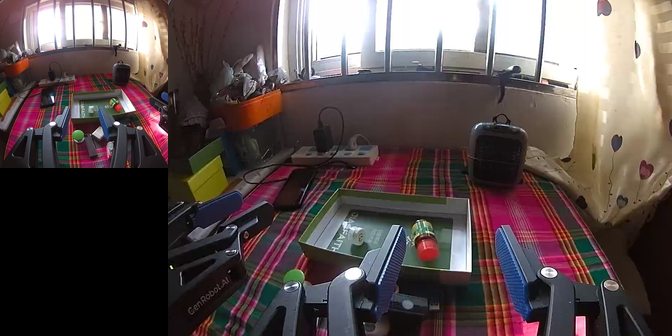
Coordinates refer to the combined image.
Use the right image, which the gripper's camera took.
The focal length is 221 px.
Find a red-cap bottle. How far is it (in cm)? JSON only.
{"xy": [424, 242], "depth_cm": 28.6}
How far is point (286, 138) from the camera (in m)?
0.612
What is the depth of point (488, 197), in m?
0.434
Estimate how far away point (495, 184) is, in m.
0.461
